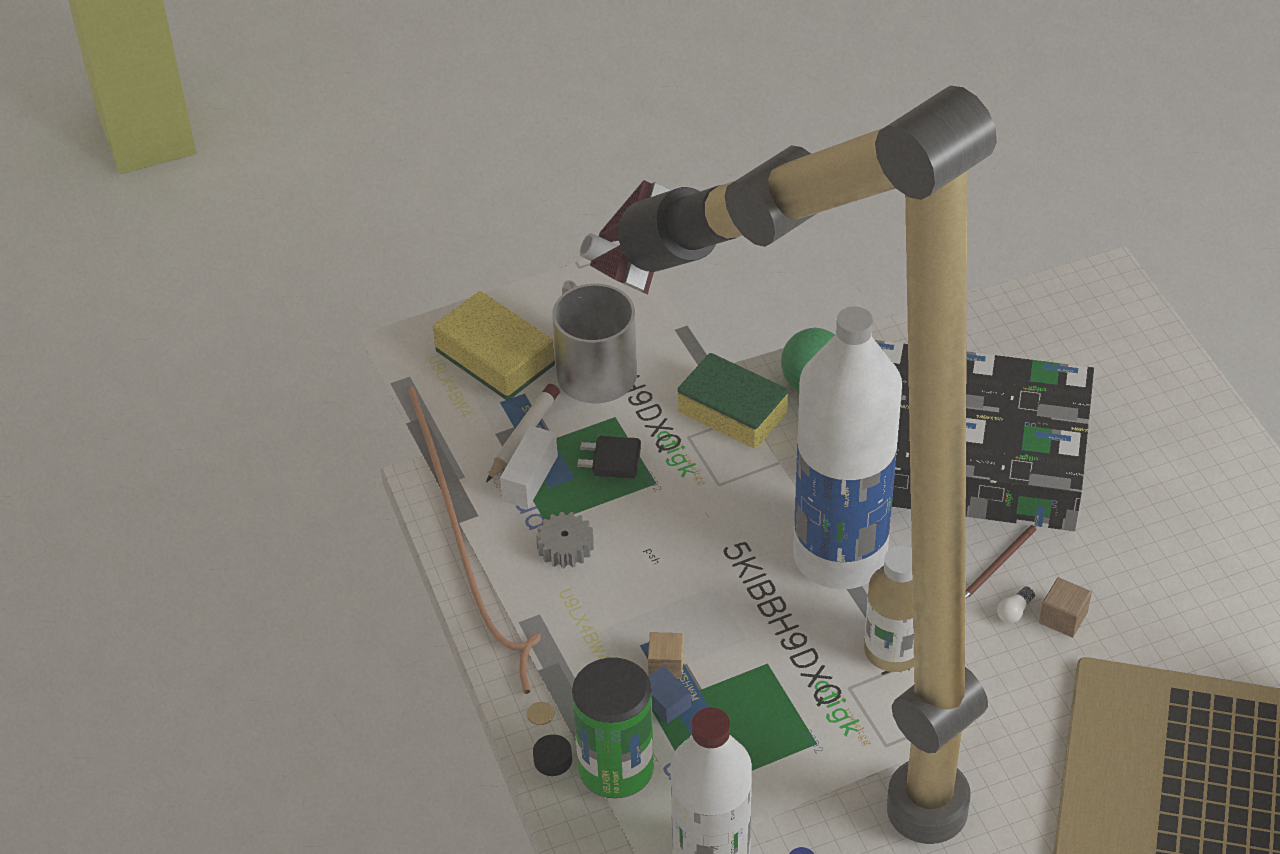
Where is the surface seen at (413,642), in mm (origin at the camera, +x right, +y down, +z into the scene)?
(-303, 288, 3155)

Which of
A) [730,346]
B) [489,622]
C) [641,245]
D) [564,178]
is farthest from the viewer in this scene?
[564,178]

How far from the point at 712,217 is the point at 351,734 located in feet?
4.863

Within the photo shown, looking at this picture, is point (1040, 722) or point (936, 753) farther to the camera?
point (1040, 722)

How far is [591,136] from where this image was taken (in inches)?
150.76

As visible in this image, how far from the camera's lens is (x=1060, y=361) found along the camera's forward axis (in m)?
2.367

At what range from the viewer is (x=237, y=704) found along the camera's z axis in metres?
3.094

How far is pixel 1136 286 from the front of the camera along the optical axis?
2.435m

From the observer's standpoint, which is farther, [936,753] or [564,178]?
[564,178]

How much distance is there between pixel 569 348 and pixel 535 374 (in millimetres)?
77

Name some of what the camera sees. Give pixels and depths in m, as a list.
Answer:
- marker [523, 427]: 2.302 m

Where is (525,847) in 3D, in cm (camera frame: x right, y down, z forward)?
(-14.3, 52.4, 293.8)

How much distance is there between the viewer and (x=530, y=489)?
224.3 cm

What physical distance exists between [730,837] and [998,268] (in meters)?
1.851

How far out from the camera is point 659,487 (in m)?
2.266

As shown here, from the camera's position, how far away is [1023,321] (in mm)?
2405

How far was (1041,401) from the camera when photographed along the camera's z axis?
88.72 inches

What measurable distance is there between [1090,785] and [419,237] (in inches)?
75.30
